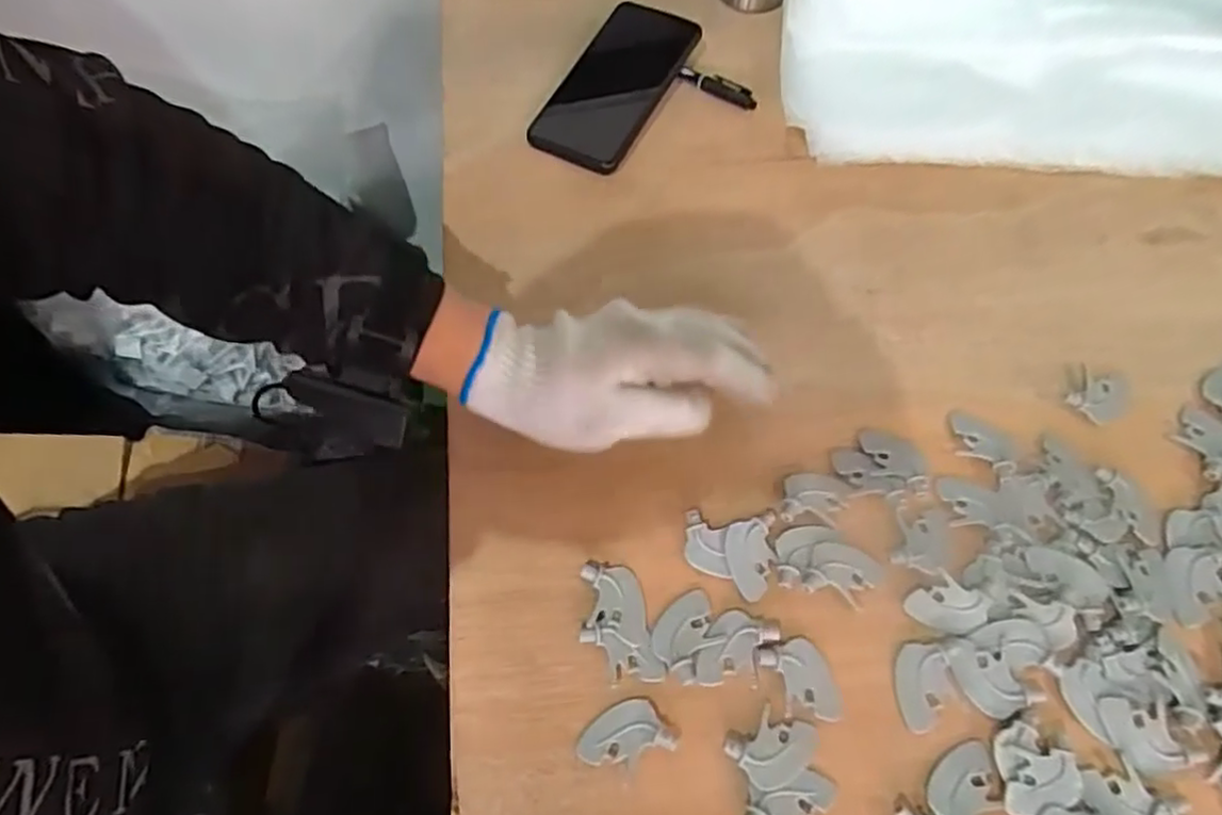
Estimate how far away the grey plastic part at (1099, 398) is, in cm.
44.3
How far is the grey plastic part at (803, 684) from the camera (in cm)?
37.0
